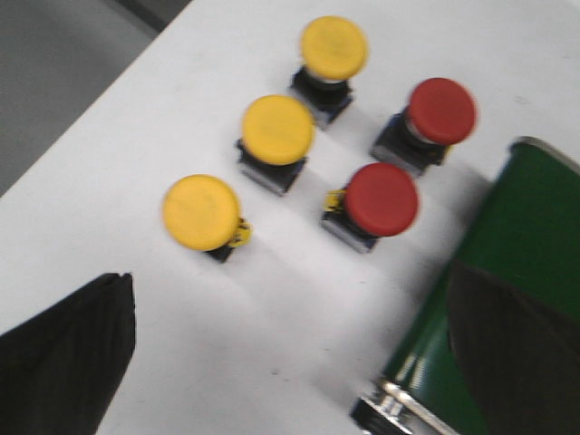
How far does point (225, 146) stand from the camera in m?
0.301

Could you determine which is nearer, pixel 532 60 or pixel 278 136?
pixel 278 136

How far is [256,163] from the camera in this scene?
264 mm

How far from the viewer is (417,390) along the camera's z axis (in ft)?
0.682

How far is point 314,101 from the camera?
0.282 meters

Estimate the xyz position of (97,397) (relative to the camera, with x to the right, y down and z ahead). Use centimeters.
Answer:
(-3.5, 3.6, 8.1)

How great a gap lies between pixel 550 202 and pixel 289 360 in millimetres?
172

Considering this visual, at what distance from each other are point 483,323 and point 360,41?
191mm

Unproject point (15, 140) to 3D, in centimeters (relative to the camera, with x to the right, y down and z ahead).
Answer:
(-63.5, -13.0, 103.5)

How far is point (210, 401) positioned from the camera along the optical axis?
26.4 centimetres

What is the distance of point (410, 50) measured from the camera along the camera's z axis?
332 mm

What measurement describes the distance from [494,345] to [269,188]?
0.214 meters

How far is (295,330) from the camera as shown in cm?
27.7

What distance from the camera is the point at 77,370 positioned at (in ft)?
0.245

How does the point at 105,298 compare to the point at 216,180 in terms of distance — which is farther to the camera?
the point at 216,180

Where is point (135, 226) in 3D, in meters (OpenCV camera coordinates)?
(-0.099, 0.018, 0.284)

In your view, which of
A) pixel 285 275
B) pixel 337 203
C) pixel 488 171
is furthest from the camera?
pixel 488 171

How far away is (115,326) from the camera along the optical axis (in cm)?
8.9

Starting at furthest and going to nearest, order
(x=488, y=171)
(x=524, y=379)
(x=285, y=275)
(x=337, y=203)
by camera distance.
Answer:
(x=488, y=171) → (x=285, y=275) → (x=337, y=203) → (x=524, y=379)

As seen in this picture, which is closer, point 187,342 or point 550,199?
point 550,199

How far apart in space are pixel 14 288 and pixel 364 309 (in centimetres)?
21.4

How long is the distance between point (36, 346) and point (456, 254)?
0.680 ft

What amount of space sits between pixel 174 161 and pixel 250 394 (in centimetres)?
15.4
